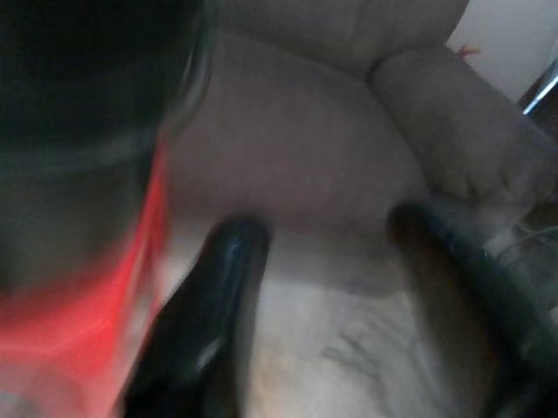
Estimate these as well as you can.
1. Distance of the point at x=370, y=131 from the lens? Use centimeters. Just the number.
83.3
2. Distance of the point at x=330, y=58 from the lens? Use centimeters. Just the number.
89.1
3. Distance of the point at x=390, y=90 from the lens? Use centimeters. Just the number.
90.5
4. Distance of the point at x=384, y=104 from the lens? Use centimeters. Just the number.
89.9
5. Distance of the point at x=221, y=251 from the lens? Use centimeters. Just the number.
7.2
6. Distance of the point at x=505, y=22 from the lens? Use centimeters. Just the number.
88.6
